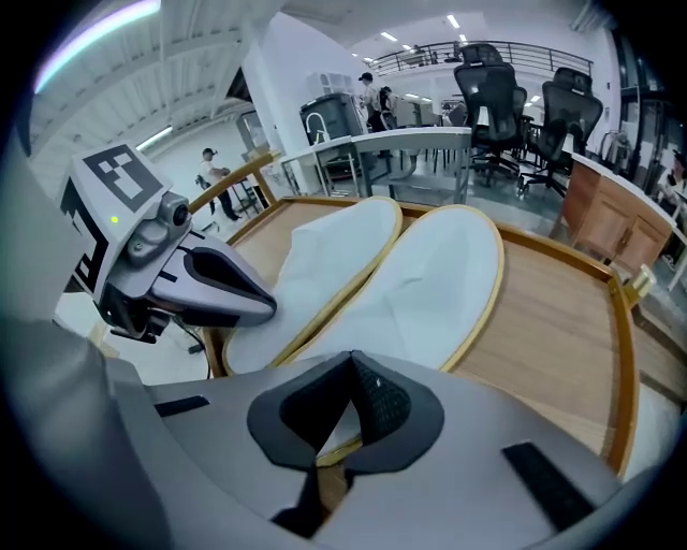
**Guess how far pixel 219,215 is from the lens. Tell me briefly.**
Maybe 2.88 m.

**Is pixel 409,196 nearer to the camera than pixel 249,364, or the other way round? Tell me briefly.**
Going with pixel 249,364.

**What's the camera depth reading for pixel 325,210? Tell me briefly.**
I'd estimate 0.30 m.

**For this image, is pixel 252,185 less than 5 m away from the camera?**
yes

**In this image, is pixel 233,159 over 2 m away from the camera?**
yes

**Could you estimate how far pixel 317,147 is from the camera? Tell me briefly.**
1.10 m or so.

